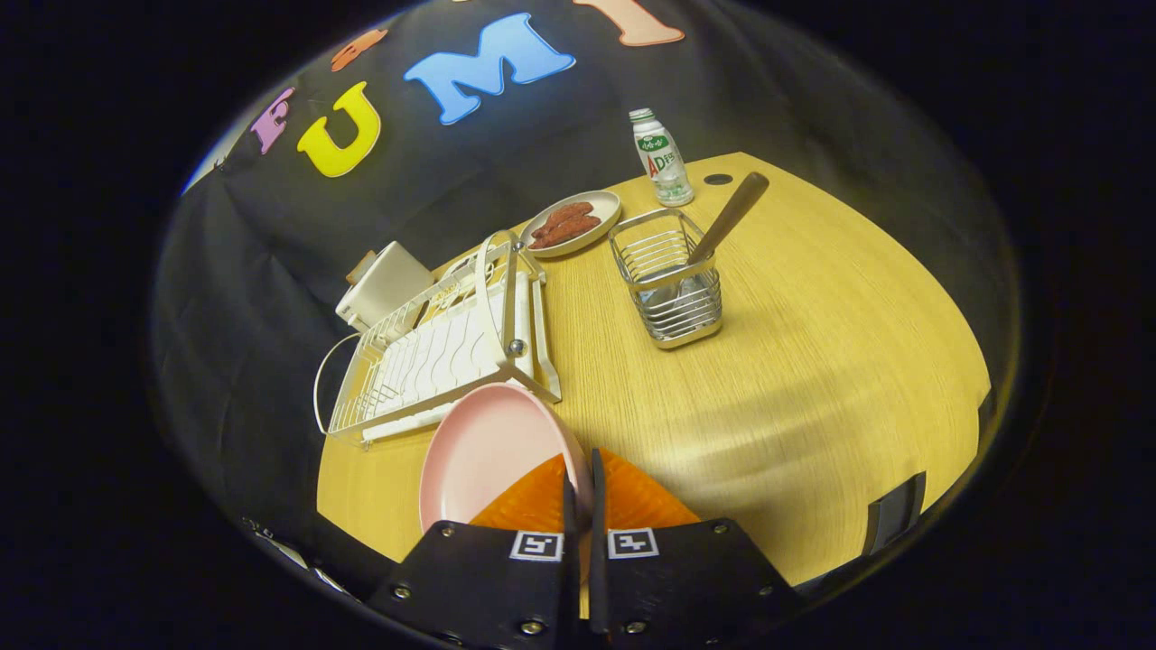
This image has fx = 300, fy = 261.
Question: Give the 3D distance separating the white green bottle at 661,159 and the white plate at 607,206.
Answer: Around 6.6 inches

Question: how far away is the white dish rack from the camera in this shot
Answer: Around 21.5 inches

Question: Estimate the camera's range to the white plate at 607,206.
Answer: Around 19.6 inches

